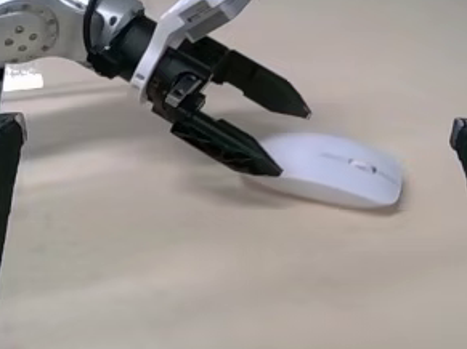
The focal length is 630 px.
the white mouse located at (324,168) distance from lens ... 42.1 centimetres
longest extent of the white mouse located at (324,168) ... 8.6 centimetres
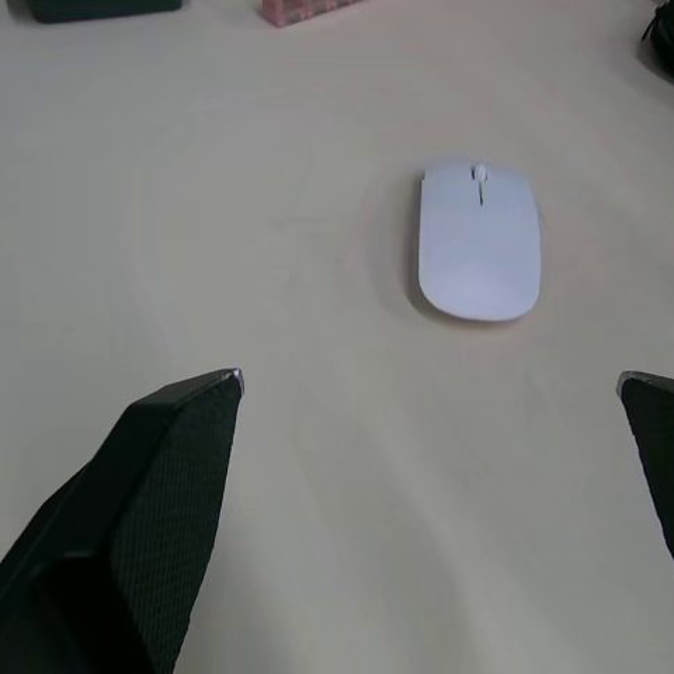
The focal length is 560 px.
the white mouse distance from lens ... 26.3 centimetres
